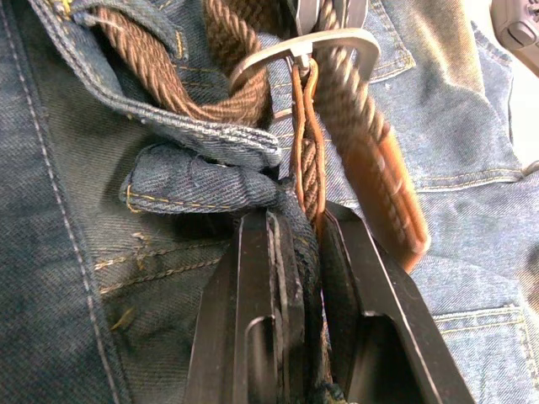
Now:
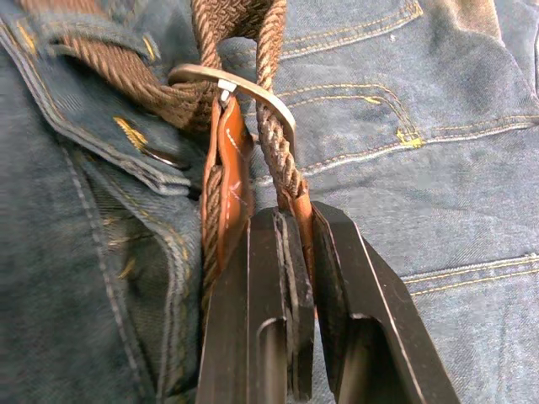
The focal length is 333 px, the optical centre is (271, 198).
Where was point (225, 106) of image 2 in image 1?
moved
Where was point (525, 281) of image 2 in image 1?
[504, 332]
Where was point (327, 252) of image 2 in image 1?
on the gripper
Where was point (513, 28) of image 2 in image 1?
[490, 86]
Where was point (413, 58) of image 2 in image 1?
[404, 108]
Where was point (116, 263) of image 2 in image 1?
[108, 313]
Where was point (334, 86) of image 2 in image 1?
hidden
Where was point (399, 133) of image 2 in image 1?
hidden
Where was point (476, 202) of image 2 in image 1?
[460, 251]
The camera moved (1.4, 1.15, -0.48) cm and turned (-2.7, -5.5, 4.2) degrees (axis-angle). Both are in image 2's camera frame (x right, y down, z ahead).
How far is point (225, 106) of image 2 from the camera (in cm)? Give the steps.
In image 1: it moved, so can't triangulate
Depth by eye: about 10.3 cm
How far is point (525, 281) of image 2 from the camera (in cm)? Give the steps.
In image 1: (504, 332)
Lens distortion: small
Without the rotation = (504, 332) rotated by (2.7, 5.5, -4.2) degrees = (560, 304)
Disparity in x = 560 - 525 = 35 px
Pixels from centre = 560 - 271 = 289 px
Depth = (focal length * move right - pixels from centre * move ahead) / disparity = (333 * 1.4 - 289 * (-0.48)) / 35 = (466.2 - (-138.72)) / 35 = 604.92 / 35 = 17.3 cm
